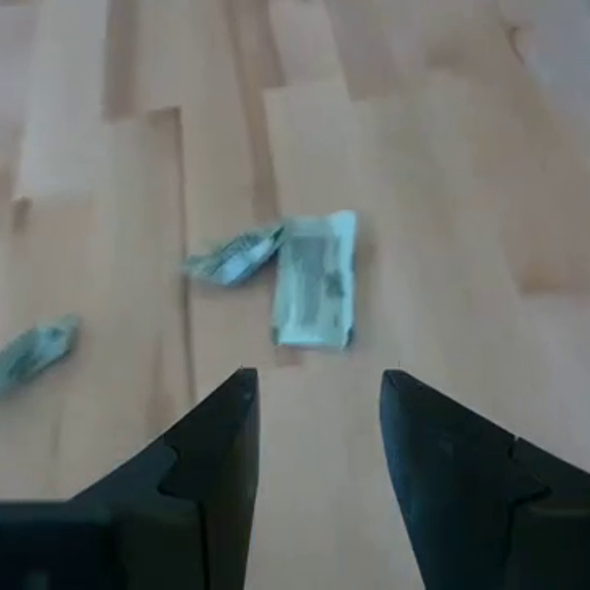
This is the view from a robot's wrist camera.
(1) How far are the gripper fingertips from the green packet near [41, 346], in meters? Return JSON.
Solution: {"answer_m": 0.144}
